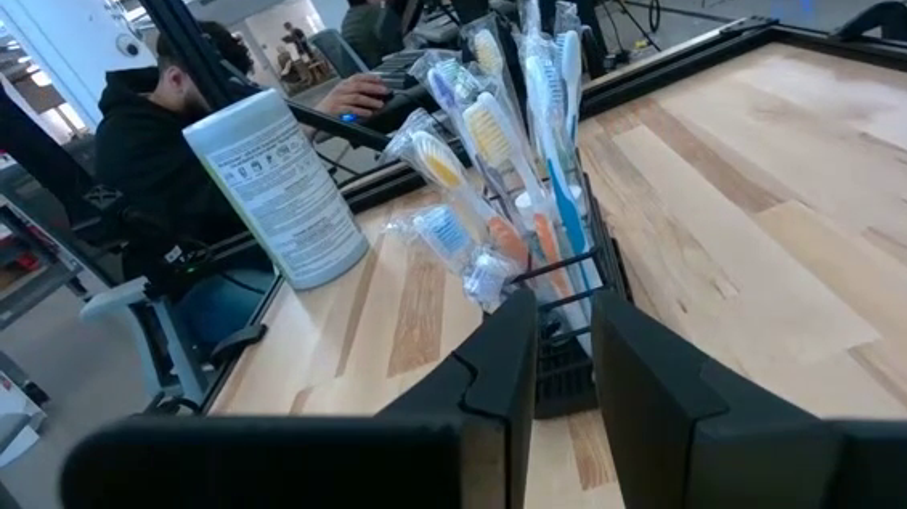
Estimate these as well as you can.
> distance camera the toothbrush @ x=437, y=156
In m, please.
Around 0.228 metres.
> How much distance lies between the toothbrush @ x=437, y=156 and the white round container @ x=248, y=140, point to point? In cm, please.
Looks like 39.1 centimetres.
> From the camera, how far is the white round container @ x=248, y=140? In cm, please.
About 53.2 centimetres from the camera.
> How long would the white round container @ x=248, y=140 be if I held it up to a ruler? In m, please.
0.213 metres end to end.
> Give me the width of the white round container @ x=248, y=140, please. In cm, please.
That'd be about 10.3 centimetres.
